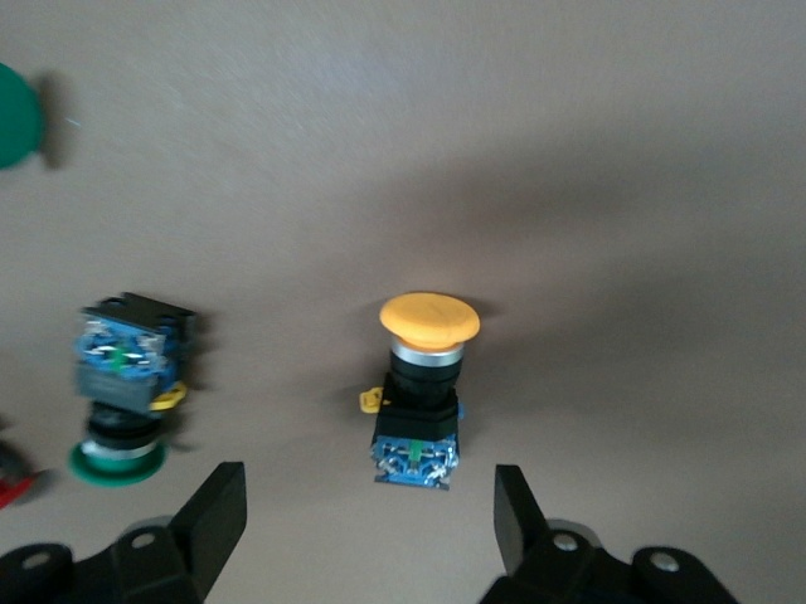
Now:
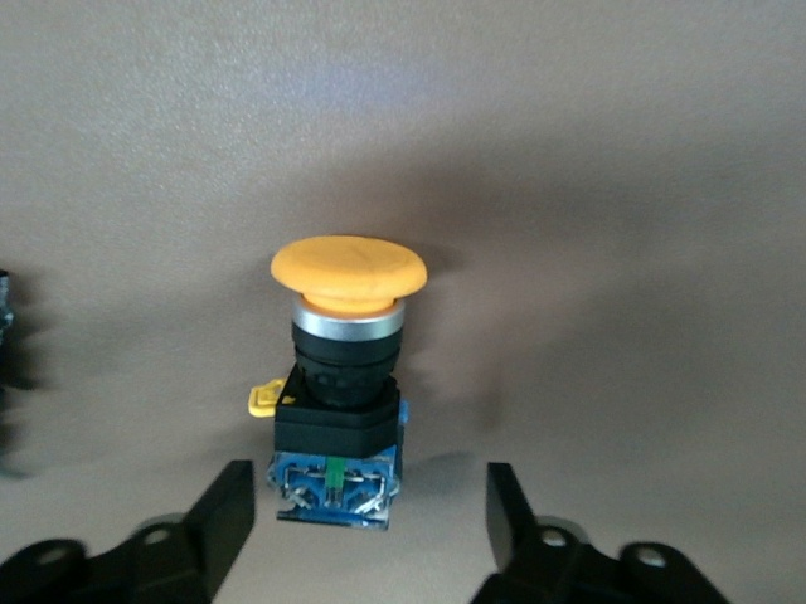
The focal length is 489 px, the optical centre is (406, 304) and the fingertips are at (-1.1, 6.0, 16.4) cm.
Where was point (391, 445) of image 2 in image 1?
[452, 433]
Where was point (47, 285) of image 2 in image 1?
[218, 321]
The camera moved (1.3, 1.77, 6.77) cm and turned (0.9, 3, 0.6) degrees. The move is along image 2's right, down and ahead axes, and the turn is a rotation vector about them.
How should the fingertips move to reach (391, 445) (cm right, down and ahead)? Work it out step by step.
Match in image 1: (452, 433)
Lens distortion: small
With the camera's turn undone = (452, 433) rotated by (-0.9, -3, -0.6) degrees = (428, 440)
Disparity in x = 428 - 391 = 37 px
Pixels from centre = 428 - 406 = 22 px
Depth = (focal length * move right - pixels from centre * move ahead) / disparity = (489 * 1.3 - 22 * 6.77) / 37 = (635.7 - 148.94) / 37 = 486.76 / 37 = 13.2 cm
Right of the camera = (x - centre x) * depth / focal length = (391 - 406) * 13.2 / 489 = -0.4 cm
Down from the camera = (y - centre y) * depth / focal length = (445 - 304) * 13.2 / 489 = 3.8 cm
From the fingertips = (right, down, depth) - fingertips = (-0.4, 3.8, 13.2) - (-1.1, 6.0, 16.4) = (0.7, -2.2, -3.2) cm
Between the fingers? no
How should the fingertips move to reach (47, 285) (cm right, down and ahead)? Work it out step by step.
Match in image 1: (218, 321)
Lens distortion: small
With the camera's turn undone = (218, 321) rotated by (-0.9, -3, -0.6) degrees = (188, 331)
Disparity in x = 188 - 47 = 141 px
Pixels from centre = 188 - 406 = -218 px
Depth = (focal length * move right - pixels from centre * move ahead) / disparity = (489 * 1.3 - (-218) * 6.77) / 141 = (635.7 - (-1475.86)) / 141 = 2111.56 / 141 = 15.0 cm
Right of the camera ≈ -11.2 cm
Down from the camera ≈ -0.6 cm
From the fingertips = (right, down, depth) - fingertips = (-11.2, -0.6, 15.0) - (-1.1, 6.0, 16.4) = (-10.1, -6.6, -1.4) cm
Between the fingers? no
